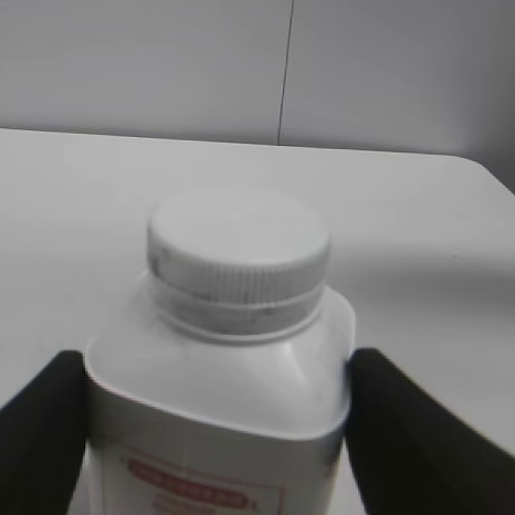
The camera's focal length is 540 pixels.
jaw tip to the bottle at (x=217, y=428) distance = 3 centimeters
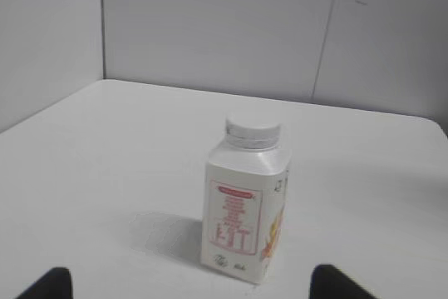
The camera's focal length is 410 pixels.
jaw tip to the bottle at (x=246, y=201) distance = 22 centimeters
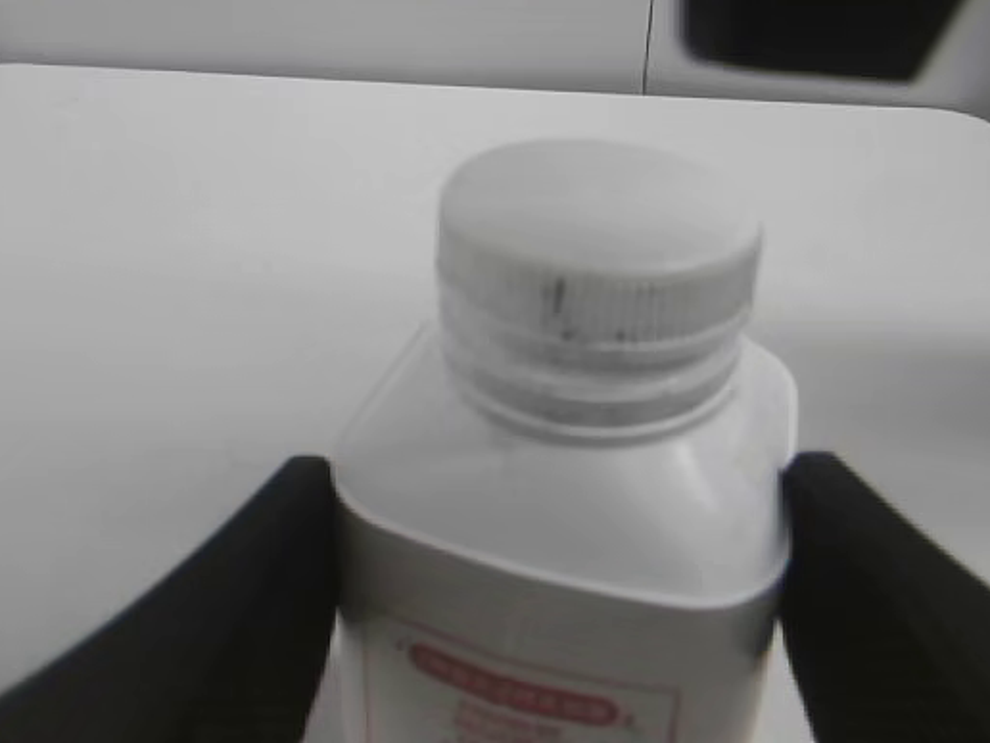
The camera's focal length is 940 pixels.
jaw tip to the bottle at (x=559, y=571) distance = 3 centimeters
